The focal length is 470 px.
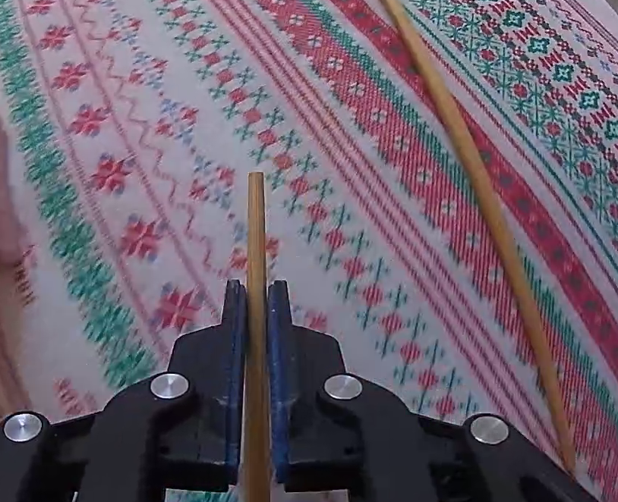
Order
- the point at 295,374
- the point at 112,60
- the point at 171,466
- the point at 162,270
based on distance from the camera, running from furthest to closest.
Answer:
the point at 112,60
the point at 162,270
the point at 295,374
the point at 171,466

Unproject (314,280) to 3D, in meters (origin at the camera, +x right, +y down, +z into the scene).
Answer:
(0.002, 0.010, 0.152)

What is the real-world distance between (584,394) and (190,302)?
144 millimetres

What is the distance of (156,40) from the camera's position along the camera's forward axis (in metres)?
0.178

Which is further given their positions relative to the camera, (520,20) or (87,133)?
(520,20)

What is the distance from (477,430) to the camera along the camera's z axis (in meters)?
0.073

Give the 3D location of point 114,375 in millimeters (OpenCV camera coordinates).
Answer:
(-62, 43, 141)

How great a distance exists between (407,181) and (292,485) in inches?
4.62

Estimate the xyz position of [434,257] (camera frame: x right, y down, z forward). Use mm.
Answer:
(43, 3, 156)

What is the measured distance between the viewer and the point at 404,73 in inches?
6.96

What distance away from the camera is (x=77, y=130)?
0.164 meters

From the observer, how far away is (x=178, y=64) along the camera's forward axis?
0.571ft

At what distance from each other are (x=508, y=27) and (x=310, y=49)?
9.8 centimetres

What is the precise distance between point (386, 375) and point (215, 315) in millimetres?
58

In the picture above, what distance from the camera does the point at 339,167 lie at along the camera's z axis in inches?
6.45

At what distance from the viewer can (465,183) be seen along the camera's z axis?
164mm

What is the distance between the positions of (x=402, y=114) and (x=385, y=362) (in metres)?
0.092

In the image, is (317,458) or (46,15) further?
(46,15)

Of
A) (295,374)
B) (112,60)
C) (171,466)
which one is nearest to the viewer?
(171,466)

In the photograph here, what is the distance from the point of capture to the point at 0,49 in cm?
17.4

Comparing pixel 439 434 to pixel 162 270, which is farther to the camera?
pixel 162 270

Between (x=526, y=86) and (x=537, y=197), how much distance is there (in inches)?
2.09

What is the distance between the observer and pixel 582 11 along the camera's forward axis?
0.640 ft
